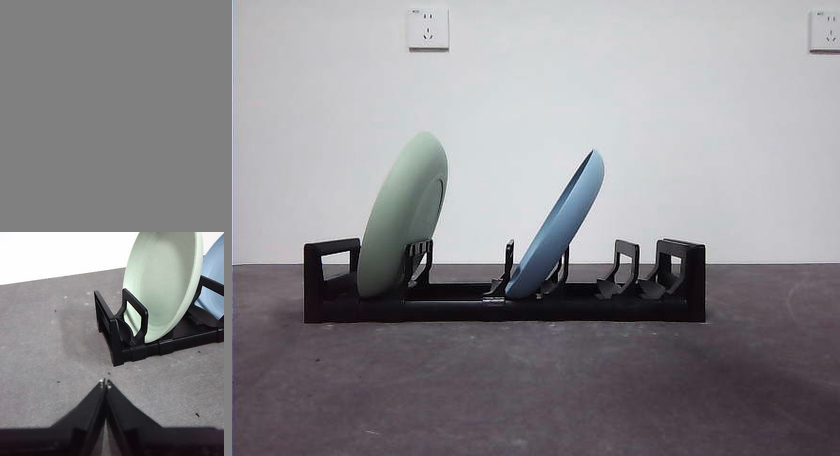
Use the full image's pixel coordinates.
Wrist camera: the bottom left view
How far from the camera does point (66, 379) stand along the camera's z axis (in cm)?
30.3

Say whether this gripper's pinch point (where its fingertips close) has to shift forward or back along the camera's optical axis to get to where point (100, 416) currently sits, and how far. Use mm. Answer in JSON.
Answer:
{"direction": "back", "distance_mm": 18}

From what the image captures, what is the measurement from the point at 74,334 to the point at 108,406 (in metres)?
0.317

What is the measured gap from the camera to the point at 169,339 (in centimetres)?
33.3

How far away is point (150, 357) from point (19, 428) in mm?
205

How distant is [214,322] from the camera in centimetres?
36.1

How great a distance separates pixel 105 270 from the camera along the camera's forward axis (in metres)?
0.749

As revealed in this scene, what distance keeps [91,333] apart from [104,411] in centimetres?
29.9

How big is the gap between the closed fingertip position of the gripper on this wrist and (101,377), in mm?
181

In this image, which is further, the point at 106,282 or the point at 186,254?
the point at 106,282

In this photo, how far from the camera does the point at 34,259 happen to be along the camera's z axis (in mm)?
686

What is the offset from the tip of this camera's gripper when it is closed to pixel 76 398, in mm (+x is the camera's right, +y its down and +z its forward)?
(-43, 41, 150)

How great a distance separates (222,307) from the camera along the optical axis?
40.5 centimetres

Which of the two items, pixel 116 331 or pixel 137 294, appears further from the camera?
pixel 137 294

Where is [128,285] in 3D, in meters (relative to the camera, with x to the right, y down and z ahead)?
(0.031, -0.111, 0.406)

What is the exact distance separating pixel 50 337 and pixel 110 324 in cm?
16.6

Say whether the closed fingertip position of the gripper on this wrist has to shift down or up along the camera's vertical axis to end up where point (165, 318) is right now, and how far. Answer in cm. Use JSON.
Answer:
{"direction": "up", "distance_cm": 6.7}

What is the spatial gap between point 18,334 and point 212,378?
34.9 centimetres

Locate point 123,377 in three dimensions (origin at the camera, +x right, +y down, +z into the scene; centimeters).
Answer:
(1.7, 4.8, 30.0)

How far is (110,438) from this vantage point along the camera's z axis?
0.347ft

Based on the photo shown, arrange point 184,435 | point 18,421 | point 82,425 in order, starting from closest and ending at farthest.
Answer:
point 184,435, point 82,425, point 18,421

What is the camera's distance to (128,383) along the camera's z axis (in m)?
0.290

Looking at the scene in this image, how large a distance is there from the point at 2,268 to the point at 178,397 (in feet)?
2.204

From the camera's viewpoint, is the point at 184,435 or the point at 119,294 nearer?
the point at 184,435

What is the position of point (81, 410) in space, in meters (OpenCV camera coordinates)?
(-0.013, 0.029, 0.091)

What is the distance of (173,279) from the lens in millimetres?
312

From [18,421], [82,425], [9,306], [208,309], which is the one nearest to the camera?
[82,425]
